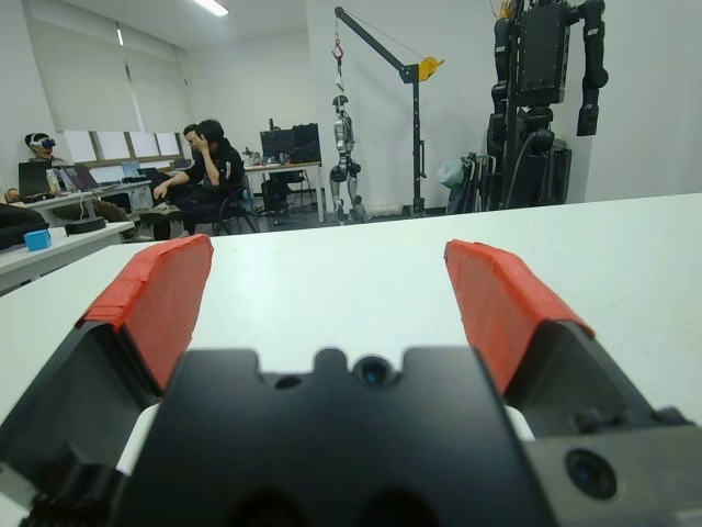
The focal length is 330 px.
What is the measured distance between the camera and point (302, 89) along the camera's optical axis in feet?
14.296

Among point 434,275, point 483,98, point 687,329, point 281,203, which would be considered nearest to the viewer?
point 687,329

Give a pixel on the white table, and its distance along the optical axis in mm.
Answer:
(362, 257), 528 mm

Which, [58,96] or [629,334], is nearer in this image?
[629,334]

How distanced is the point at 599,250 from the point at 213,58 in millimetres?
5485

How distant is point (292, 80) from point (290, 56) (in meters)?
0.277

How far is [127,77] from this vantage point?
417.1 cm

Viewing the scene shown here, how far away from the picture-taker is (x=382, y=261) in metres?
0.498

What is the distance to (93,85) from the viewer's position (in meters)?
3.753

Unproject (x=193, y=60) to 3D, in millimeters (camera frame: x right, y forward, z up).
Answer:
(-1945, 4683, 3066)

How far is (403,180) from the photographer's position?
304.2 cm

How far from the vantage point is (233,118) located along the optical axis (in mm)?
4788

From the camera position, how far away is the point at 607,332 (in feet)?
0.866

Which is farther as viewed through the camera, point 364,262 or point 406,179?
point 406,179

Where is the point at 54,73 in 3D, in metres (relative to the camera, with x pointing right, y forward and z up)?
(-2.871, 3.344, 2.114)

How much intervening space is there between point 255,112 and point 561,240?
494.2 cm

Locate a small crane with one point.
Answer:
(417, 132)

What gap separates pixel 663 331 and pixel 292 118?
4.871 meters

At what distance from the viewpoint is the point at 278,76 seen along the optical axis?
172.97 inches
